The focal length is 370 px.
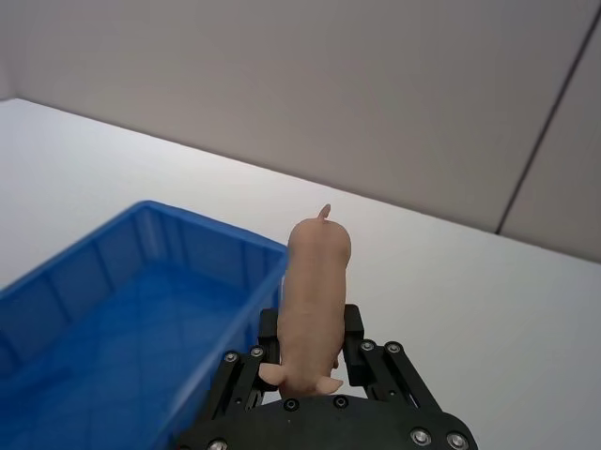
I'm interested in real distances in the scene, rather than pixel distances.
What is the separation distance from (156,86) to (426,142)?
455 millimetres

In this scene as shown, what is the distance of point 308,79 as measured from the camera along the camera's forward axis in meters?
0.501

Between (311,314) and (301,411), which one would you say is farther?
(311,314)

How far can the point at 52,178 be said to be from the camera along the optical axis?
1.794 feet

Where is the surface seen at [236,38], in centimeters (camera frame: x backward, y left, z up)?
(-51.8, 8.8, 26.3)

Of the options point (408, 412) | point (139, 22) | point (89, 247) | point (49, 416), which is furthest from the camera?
point (139, 22)

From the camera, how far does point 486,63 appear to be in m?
0.401

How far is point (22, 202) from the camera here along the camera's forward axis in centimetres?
49.3

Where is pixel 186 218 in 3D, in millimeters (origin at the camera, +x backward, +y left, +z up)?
(-365, 111, 7)

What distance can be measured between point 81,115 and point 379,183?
0.620 metres

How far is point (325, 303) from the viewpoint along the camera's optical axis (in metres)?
0.159

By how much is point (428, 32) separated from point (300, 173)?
0.266 meters

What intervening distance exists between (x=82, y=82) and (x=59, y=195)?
0.311 metres

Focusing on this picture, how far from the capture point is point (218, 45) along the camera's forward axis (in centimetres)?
53.5

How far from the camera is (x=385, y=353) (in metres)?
0.146

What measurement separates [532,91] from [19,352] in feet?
1.789

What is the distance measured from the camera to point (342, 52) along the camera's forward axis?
1.520ft

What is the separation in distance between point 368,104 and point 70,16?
539mm

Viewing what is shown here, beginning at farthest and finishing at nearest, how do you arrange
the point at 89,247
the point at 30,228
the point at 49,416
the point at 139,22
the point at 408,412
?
the point at 139,22, the point at 30,228, the point at 89,247, the point at 49,416, the point at 408,412

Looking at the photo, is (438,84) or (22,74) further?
(22,74)

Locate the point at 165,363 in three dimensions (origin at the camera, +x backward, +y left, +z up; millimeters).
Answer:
(-313, 113, -117)

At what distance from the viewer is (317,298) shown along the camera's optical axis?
0.523ft

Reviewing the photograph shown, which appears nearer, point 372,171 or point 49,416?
point 49,416
